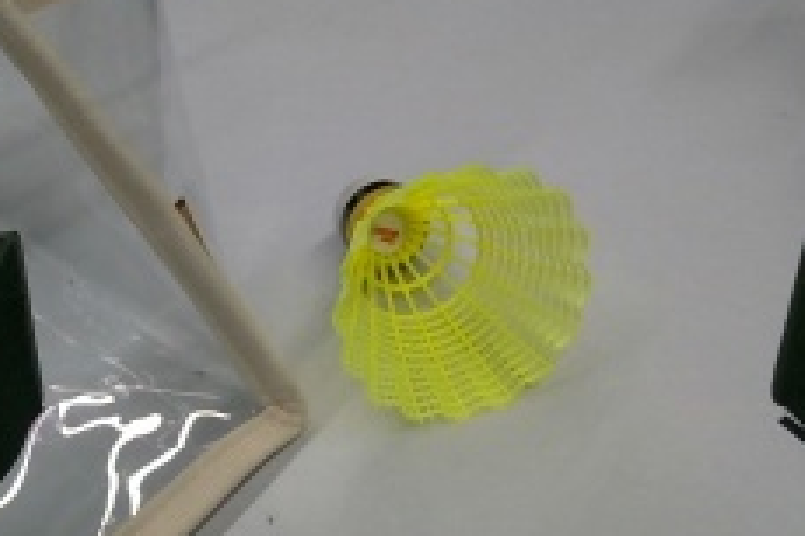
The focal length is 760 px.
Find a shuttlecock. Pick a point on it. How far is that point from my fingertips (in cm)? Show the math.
Where the fingertips would meet: at (422, 299), depth ≈ 11.2 cm
Shuttlecock: at (463, 296), depth ≈ 21.1 cm
Forward = object depth − fingertip depth = 21.1 − 11.2 = 9.9 cm
Right of the fingertips ≈ 2.1 cm
Down from the fingertips ≈ 0.5 cm
Straight-line distance = √(forward² + right² + down²) = √(9.9² + 2.1² + 0.5²) = 10.1 cm
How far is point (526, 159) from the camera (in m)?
0.280
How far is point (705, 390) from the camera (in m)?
0.188
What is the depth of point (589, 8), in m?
0.398
